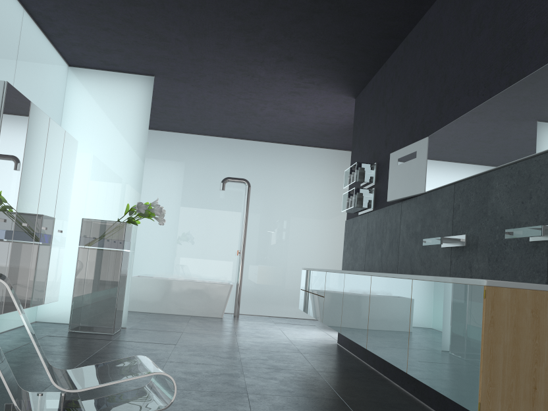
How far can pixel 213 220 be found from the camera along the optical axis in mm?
12600

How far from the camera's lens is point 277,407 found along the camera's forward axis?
176 inches

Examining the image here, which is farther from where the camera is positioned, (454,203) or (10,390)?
(454,203)

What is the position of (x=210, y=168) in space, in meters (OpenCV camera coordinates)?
(-1.38, -0.79, 12.71)

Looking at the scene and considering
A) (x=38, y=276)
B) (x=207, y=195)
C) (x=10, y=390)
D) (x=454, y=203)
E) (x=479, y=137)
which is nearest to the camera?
(x=10, y=390)

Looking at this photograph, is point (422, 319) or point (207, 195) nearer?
point (422, 319)

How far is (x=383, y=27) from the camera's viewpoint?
6.44m

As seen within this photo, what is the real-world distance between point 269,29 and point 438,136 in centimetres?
264

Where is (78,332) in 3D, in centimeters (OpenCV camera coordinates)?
(-254, 165, 766)

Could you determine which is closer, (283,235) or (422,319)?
(422,319)

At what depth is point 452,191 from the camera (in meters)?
4.77

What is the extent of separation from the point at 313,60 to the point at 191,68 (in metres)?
1.86

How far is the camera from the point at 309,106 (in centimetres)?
980

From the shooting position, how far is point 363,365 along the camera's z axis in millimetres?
6831

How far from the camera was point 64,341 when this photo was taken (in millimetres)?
6873

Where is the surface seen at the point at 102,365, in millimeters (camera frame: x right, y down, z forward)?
(-1194, 1112, 4101)

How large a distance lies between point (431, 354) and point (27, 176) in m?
4.92

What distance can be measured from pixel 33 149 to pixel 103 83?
107 inches

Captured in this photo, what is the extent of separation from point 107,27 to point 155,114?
4.22 meters

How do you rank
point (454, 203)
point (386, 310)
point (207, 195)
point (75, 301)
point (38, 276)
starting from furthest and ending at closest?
point (207, 195) → point (75, 301) → point (38, 276) → point (454, 203) → point (386, 310)

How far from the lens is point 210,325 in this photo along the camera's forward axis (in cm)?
990

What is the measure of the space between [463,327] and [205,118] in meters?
9.27

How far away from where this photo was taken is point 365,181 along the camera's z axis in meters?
7.39
